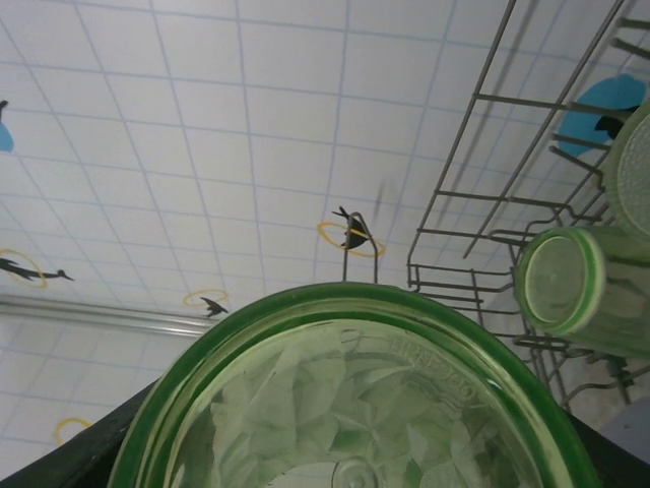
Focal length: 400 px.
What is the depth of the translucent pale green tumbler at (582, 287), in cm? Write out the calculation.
True size ≈ 6.6 cm
Opposite edges: (582, 228), (582, 344)
Size in pixels = 344 - 228 = 116 px
Depth = focal length × true size / size in pixels = 400 × 6.6 / 116 = 22.8 cm
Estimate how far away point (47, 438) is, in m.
0.69
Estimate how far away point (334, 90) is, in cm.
38.1
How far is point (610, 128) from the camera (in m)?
0.38
